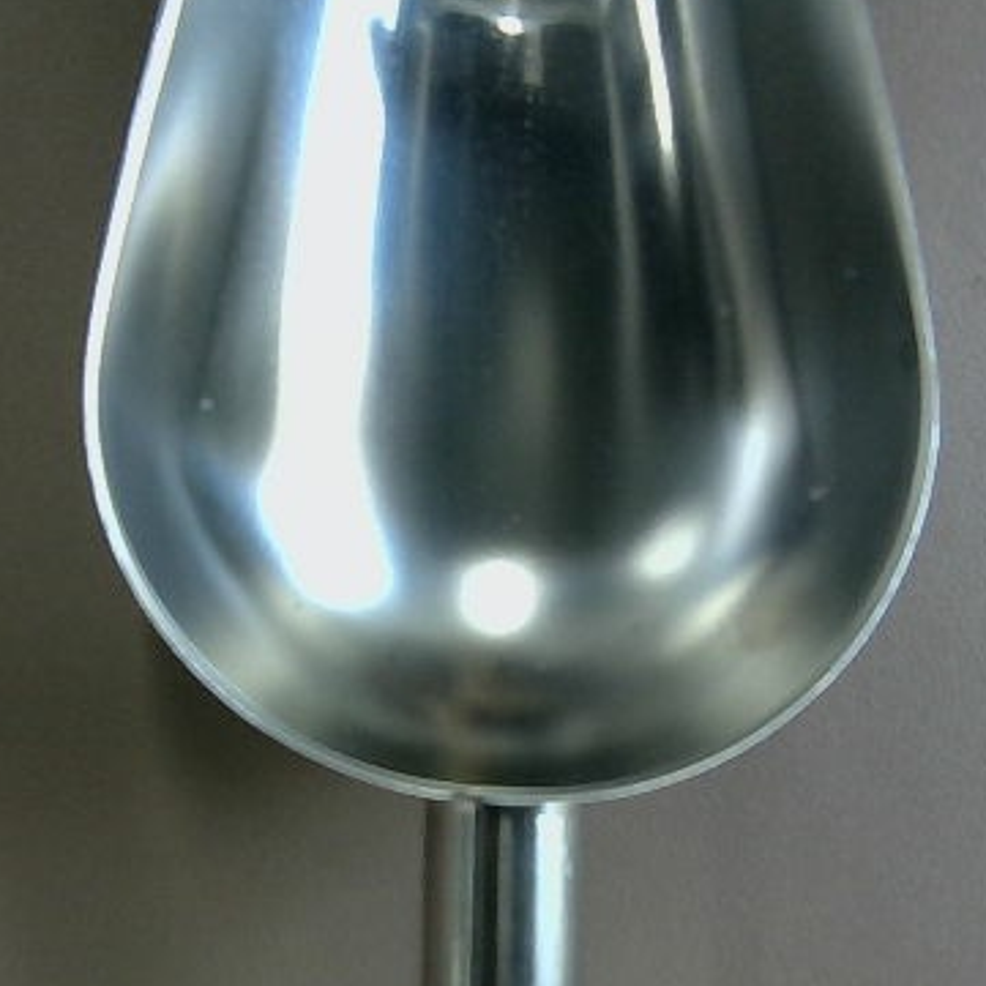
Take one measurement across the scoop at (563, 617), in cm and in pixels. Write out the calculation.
Real span ≈ 7.9 cm
Endpoints: (151, 617), (878, 617)
Span in the image = 878 - 151 = 727 px
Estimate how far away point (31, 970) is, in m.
0.187
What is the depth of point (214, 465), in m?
0.152
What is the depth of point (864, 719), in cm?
18.9
